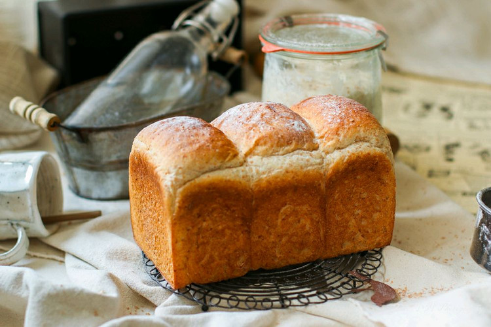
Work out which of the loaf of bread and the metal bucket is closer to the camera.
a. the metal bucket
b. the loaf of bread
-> b.
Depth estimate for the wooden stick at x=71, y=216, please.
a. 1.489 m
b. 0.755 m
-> b.
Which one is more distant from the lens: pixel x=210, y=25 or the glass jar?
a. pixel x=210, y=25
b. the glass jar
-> a.
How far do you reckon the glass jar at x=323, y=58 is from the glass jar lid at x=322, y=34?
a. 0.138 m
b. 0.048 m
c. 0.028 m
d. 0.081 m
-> b.
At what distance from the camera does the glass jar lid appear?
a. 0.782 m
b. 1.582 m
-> a.
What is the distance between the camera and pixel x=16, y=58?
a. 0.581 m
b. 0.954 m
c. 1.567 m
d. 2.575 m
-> b.
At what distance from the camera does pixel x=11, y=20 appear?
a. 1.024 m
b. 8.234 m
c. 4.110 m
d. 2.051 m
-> a.
